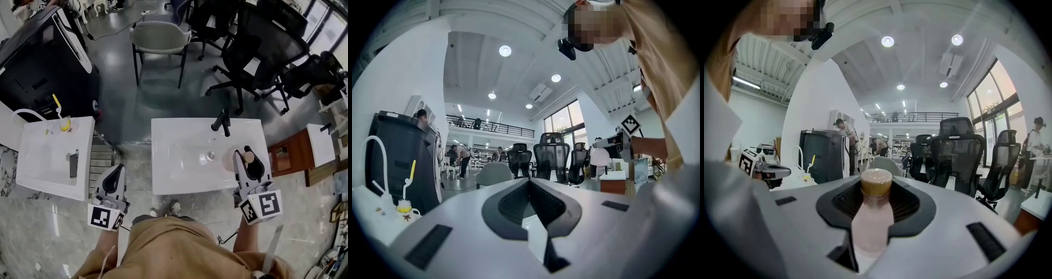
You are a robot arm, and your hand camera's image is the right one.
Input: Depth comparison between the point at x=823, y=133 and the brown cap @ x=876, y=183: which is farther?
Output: The point at x=823, y=133.
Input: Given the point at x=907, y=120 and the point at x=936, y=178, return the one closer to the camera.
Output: The point at x=936, y=178.
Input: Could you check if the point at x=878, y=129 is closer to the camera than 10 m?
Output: Yes.
